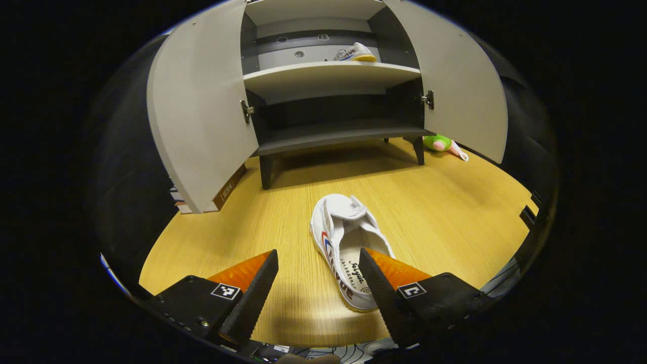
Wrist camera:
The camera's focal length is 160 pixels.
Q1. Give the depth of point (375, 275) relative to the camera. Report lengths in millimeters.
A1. ~98 mm

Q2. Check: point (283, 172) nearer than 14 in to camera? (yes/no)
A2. no

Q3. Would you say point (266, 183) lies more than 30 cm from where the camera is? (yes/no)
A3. yes

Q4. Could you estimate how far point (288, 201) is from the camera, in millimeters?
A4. ~367 mm

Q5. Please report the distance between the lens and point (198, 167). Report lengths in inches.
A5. ~6.2 in

